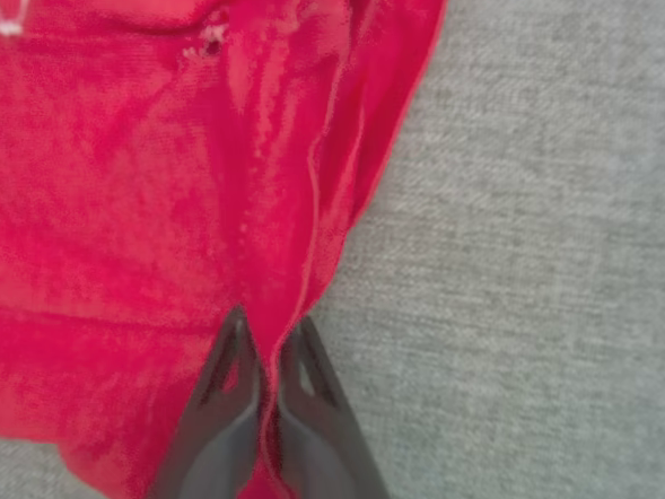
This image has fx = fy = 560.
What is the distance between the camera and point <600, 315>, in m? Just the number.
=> 0.097
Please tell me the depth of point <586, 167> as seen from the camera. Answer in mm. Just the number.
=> 98
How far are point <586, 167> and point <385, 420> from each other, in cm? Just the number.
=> 5.4
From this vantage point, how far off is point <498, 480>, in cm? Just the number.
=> 9.8
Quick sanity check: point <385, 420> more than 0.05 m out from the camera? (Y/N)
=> Y
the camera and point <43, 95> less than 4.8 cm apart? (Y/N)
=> N
